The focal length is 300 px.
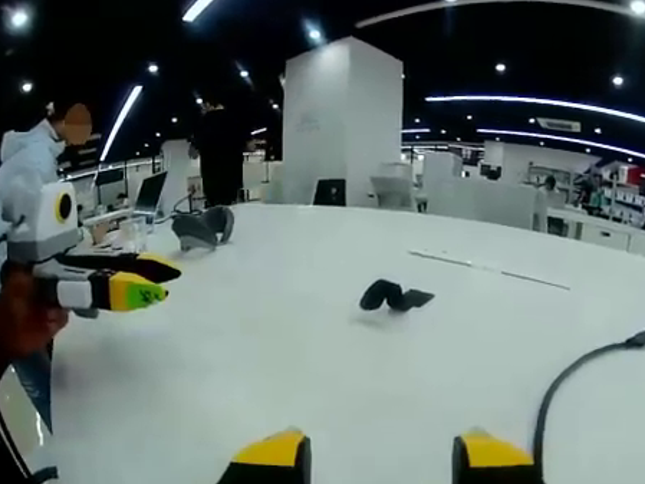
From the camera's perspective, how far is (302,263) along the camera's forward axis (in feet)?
1.657

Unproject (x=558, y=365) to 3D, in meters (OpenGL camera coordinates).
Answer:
(0.192, -0.097, -0.177)

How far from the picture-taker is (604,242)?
1466 millimetres

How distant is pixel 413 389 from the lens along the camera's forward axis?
18.1 centimetres

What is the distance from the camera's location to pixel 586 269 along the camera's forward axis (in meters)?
0.433

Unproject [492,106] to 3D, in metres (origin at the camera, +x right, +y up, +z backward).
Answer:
(3.058, 2.761, -4.744)

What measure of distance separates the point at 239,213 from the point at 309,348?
3.872 feet

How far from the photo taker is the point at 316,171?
324.0 cm

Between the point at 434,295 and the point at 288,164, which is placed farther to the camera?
the point at 288,164

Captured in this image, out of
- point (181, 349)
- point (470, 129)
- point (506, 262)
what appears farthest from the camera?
point (470, 129)

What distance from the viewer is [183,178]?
5.993 metres

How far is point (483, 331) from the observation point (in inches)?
9.81

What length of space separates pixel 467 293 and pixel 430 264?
13.2cm

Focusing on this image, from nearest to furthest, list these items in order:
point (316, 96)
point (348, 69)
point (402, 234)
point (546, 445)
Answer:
point (546, 445) < point (402, 234) < point (348, 69) < point (316, 96)

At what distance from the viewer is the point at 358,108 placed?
9.708 feet

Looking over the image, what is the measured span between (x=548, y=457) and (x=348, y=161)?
304.3 centimetres

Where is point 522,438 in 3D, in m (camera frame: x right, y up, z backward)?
(0.113, -0.112, -0.118)

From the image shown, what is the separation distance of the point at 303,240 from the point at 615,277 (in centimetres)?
68.2

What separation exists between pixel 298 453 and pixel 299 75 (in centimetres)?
373.0

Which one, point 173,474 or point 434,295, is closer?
point 173,474

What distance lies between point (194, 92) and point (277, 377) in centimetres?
546.3

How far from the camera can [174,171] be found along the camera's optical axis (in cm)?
587.0

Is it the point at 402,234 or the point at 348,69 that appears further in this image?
the point at 348,69
